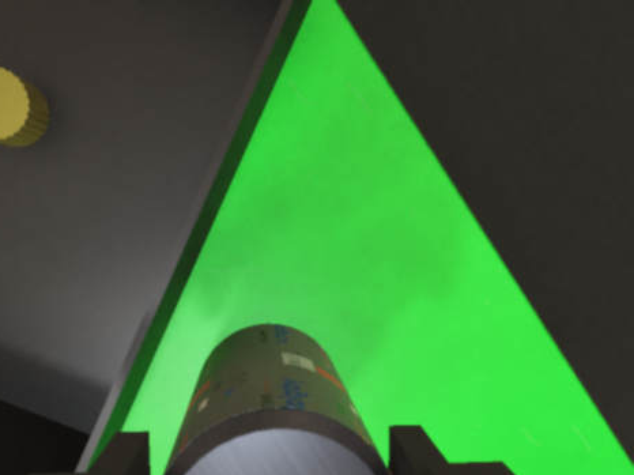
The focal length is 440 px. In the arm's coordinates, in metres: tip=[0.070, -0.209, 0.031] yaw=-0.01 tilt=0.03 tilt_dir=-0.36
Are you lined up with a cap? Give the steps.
Cap: pixel (0, 106)
Spot straight below the gripper: (265, 368)
Gap right in the image ≈ -0.114 m
Gap up in the image ≈ 0.126 m
Image right, in the arm's axes = (cos(yaw), sin(yaw)) = (cos(-0.01), sin(-0.01)) = (1.000, -0.010)
Image up, in the arm's axes = (-sin(yaw), cos(yaw)) = (0.010, 1.000)
Move = gap right × image right + gap up × image up = -0.114 × (1.000, -0.010) + 0.126 × (0.010, 1.000) = (-0.113, 0.127) m
New position = tip + move = (0.070, -0.209) + (-0.113, 0.127) = (-0.043, -0.082) m
Distance to move = √((-0.113)² + 0.127²) = 0.170 m
Lined up (within 0.02 m)? 0.170 ≥ 0.02, so no
